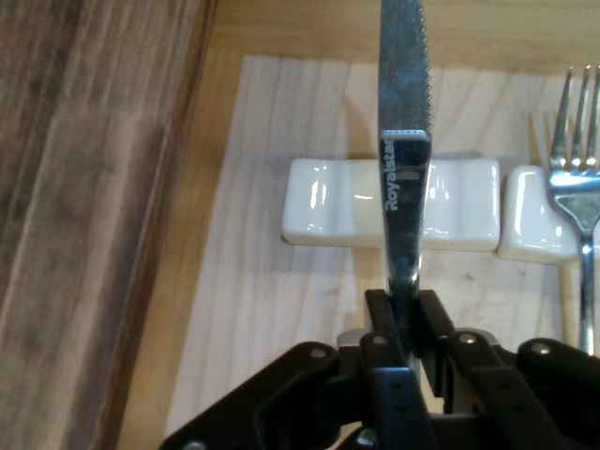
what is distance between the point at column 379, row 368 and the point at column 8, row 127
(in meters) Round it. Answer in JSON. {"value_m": 0.18}
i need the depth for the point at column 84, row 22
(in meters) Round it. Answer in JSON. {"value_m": 0.23}
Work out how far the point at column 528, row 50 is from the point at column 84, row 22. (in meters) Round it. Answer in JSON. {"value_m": 0.21}
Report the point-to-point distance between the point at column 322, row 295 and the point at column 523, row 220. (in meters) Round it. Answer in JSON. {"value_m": 0.10}
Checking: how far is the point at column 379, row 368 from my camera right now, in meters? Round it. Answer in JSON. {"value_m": 0.12}
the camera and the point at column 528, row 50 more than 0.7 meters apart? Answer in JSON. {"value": false}
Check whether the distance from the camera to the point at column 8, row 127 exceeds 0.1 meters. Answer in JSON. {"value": true}
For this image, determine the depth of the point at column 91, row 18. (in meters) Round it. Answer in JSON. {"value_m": 0.23}
